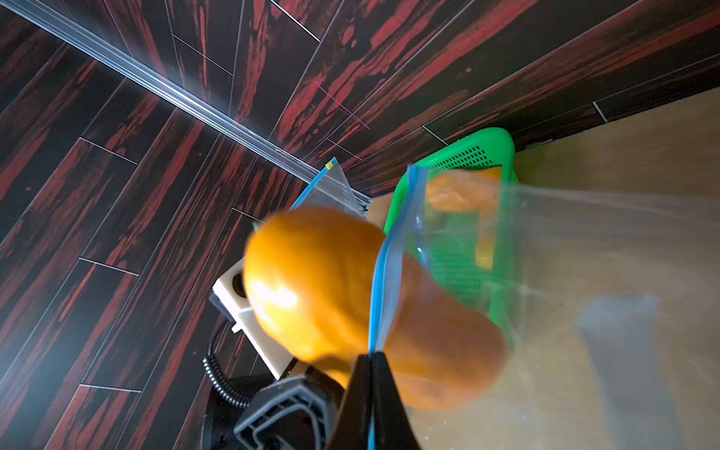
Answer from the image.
Question: What is the range offset of the point at [103, 319] behind the point at [600, 18] (centimetres)?
Answer: 31.5 centimeters

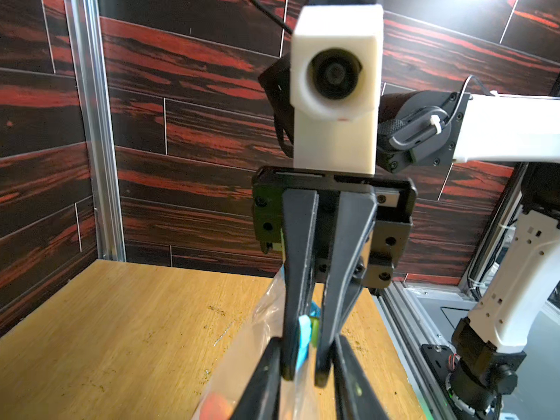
Question: What is the range offset of the point at [194, 363] behind the blue strip seen at [302, 338] (centimetres)?
Answer: 31.1 centimeters

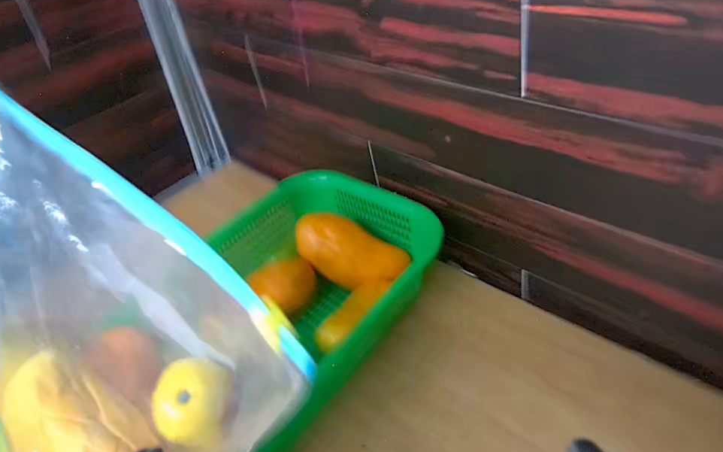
Question: What is the range offset of the point at [210, 84] behind the point at [361, 192] (centimetres)?
Answer: 22.4 centimeters

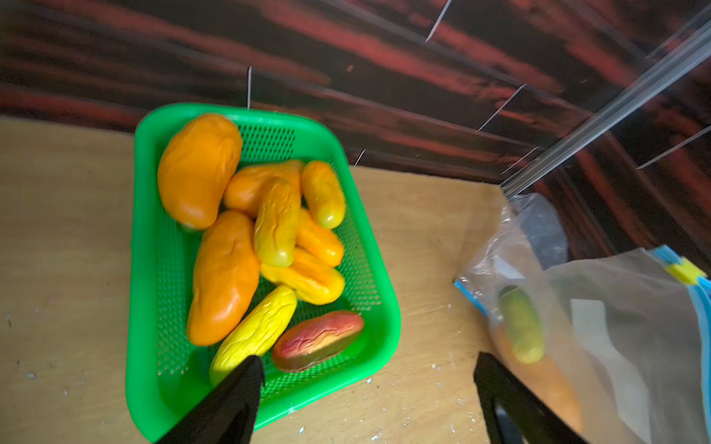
Question: What is the range offset of the point at [557, 192] behind the point at [431, 315] (centimetres)?
Answer: 18.9 centimeters

